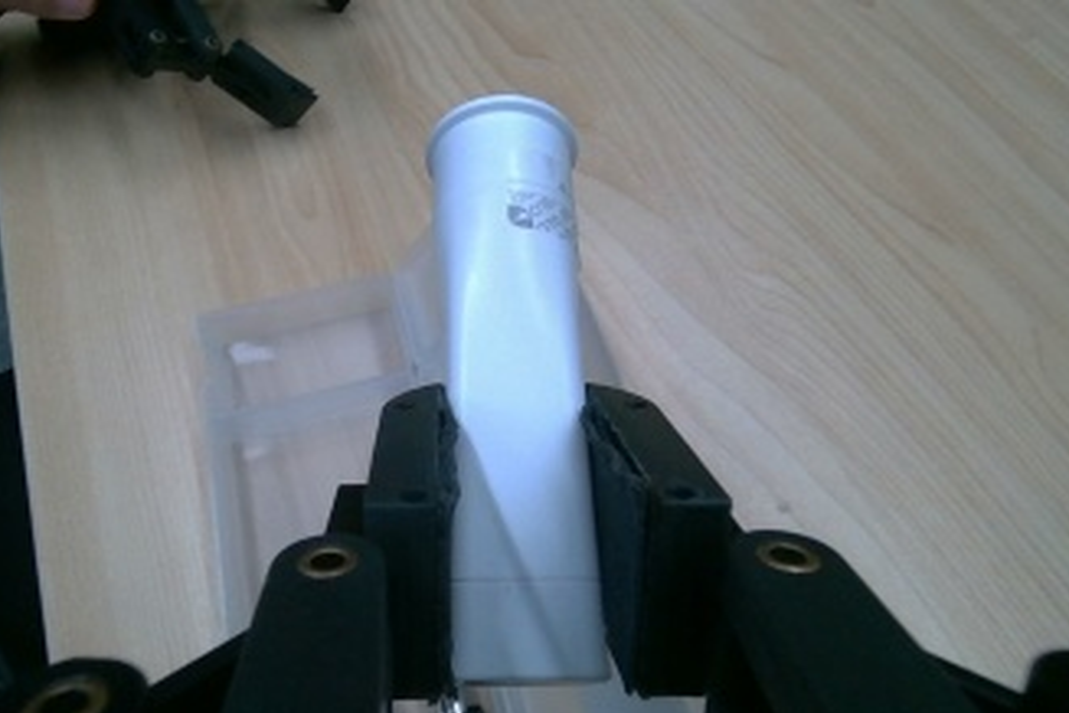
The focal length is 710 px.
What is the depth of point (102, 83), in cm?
34.1
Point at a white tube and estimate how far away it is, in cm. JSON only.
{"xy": [498, 155], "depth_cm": 12.4}
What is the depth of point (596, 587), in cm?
8.9
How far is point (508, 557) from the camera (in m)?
0.09
